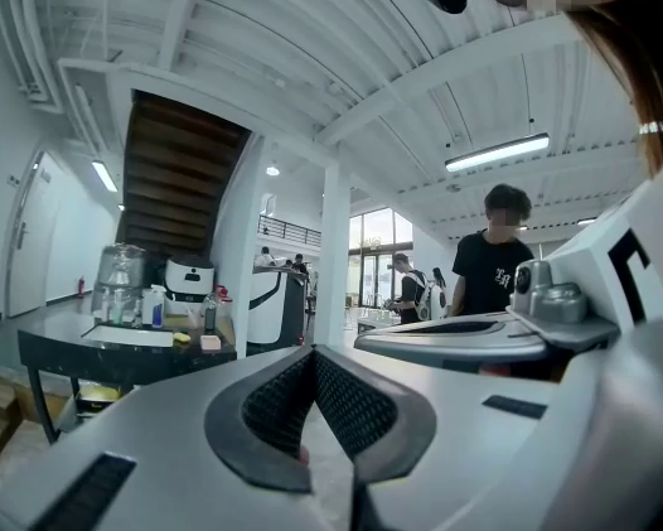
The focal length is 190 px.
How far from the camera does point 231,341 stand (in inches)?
56.64

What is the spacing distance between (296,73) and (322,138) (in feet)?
2.500

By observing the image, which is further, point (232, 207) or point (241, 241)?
point (232, 207)

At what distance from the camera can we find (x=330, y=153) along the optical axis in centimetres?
204.5

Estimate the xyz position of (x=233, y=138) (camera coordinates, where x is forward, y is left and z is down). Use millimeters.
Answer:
(1684, 1070, -1423)

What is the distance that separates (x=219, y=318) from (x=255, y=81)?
219.1 centimetres

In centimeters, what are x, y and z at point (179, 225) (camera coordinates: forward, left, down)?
(231.7, 229.4, -58.7)

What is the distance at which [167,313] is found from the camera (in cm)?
153.6

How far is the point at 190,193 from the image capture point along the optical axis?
2051 millimetres

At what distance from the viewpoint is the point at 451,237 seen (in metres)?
5.737

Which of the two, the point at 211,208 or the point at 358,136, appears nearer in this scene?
the point at 358,136

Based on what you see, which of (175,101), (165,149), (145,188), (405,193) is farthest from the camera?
(405,193)

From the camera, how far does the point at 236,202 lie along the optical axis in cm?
203.2

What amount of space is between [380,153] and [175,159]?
8.375 feet

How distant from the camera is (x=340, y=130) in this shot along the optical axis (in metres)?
1.704

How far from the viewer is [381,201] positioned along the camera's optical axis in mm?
3117

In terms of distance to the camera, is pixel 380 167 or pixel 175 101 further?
pixel 380 167

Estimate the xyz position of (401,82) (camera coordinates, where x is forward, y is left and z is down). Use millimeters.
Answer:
(1179, -644, -1535)

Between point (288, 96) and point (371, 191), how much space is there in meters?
1.786

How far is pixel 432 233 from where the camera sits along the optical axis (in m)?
4.834

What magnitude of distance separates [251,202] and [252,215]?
0.125 metres

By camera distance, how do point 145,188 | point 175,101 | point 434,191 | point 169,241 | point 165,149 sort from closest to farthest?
point 175,101 < point 165,149 < point 145,188 < point 169,241 < point 434,191

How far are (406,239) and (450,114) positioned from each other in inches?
202.57
